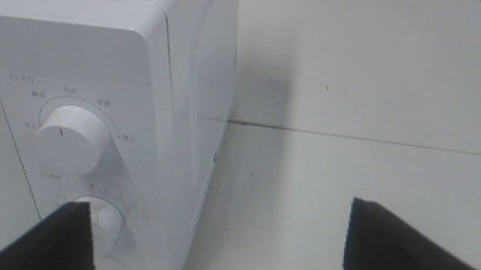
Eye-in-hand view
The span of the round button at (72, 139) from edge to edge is 0.03 m.
